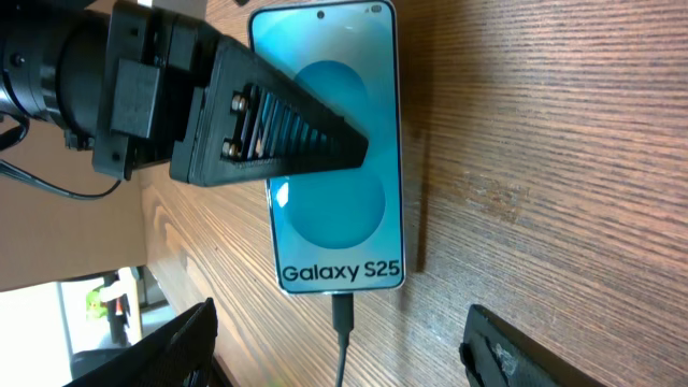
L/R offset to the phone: 0.6 centimeters to the left
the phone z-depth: 15.8 centimeters
